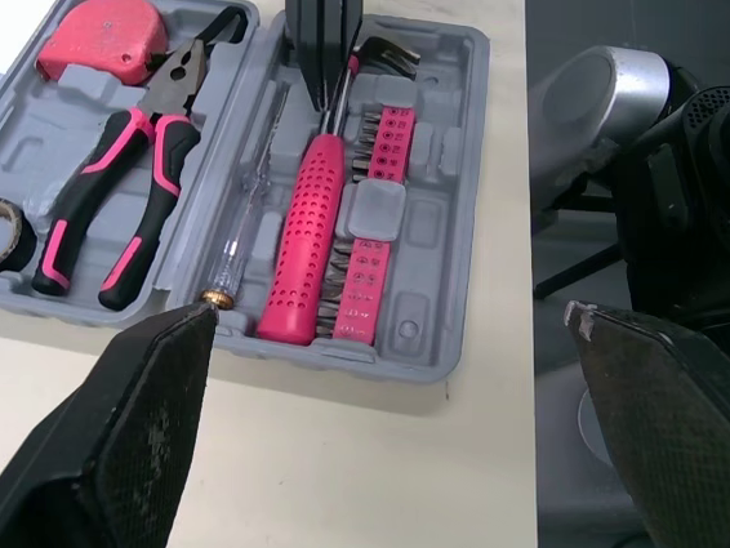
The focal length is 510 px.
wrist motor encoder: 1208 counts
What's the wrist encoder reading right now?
1208 counts
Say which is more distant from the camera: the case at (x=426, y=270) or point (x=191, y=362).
The case at (x=426, y=270)
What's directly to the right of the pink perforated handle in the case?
The pink strips of driver bits
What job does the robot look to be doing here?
Handling tools in a toolkit
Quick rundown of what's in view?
An open grey tool case with pliers, a pink tape measure, a roll of tape, a clear-handled screwdriver, a pink-handled tool and driver bits, plus black gripper fingers and other robot hardware.
